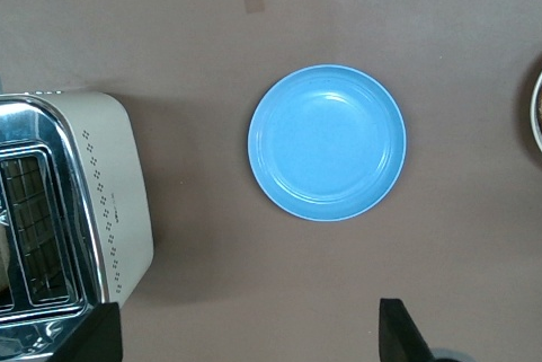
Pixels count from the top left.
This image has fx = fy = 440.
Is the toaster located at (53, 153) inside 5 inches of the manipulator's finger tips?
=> No
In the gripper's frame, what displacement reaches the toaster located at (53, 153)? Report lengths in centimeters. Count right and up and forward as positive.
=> (-19.1, 3.4, 22.3)
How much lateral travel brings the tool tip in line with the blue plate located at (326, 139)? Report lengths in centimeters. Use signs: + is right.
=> 6.8
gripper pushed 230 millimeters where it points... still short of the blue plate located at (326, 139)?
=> Yes
